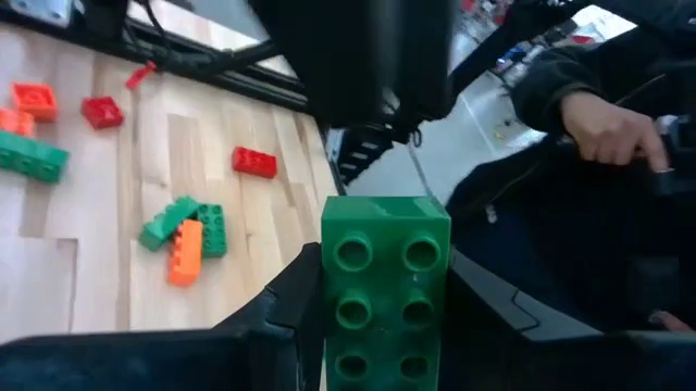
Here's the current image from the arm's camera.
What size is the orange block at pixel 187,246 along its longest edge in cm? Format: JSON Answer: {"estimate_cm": 7.2}
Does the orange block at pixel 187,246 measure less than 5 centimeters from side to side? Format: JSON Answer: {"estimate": true}
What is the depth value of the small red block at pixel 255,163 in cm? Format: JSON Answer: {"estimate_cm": 51.3}
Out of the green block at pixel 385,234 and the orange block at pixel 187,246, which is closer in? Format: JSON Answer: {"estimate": "green block"}
